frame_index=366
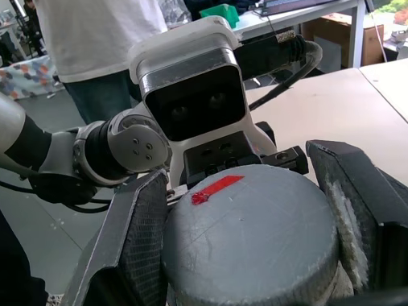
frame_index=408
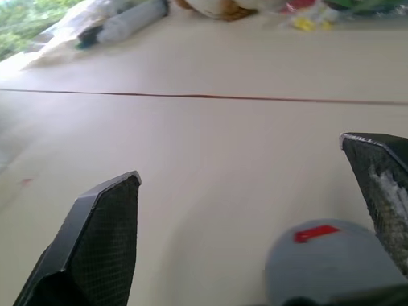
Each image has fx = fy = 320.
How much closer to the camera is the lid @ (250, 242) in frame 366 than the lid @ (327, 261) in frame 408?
0.022 m
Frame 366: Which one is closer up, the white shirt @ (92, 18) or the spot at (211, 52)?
the spot at (211, 52)
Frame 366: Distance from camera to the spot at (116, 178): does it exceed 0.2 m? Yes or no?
yes
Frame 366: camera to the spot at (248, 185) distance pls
roughly 0.096 m
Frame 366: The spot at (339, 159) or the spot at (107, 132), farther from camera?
the spot at (107, 132)
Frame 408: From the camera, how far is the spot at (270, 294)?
roughly 0.107 m
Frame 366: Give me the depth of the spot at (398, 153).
roughly 0.411 m
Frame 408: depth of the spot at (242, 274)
roughly 0.120 m
